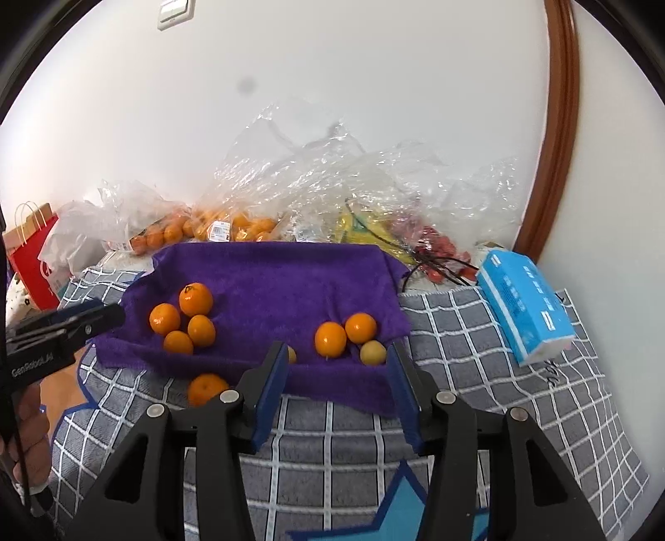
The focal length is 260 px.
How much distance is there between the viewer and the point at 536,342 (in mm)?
214

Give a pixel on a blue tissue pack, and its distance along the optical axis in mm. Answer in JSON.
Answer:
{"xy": [525, 308], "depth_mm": 239}

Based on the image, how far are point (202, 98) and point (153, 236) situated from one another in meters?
0.284

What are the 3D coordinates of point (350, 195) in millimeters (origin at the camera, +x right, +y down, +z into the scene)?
(20, -138, 386)

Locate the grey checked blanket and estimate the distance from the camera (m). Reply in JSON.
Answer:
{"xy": [477, 374], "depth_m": 0.238}

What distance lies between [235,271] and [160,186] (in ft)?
1.065

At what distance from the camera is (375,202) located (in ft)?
1.219

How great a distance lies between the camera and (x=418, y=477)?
0.518 feet

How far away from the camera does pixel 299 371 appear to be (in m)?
0.211

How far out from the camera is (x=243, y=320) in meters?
0.290

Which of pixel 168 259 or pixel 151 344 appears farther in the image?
pixel 168 259

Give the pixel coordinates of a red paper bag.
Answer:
[33, 258]

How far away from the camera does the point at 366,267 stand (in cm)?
35.4

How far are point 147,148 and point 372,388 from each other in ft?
2.005

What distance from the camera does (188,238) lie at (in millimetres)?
448

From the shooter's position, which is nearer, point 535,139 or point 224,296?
point 224,296

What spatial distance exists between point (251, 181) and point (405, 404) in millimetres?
423

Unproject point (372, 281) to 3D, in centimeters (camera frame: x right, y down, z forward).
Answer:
(4.6, -0.2, 33.5)

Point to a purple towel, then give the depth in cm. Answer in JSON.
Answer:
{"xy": [270, 283], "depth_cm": 34.5}

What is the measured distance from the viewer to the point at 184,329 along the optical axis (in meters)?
0.266

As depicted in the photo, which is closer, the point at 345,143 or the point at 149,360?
the point at 149,360
